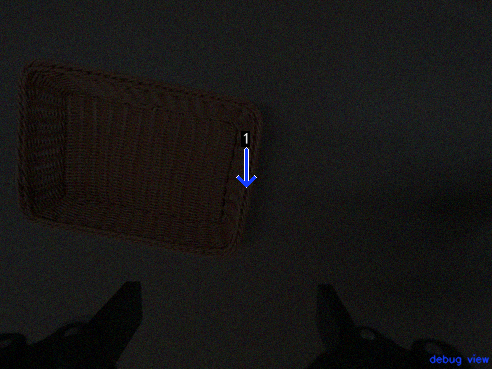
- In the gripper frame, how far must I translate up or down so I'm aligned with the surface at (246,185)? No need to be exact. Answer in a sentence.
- You need 0.04 metres up.
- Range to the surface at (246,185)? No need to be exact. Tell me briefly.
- Close to 0.44 metres.
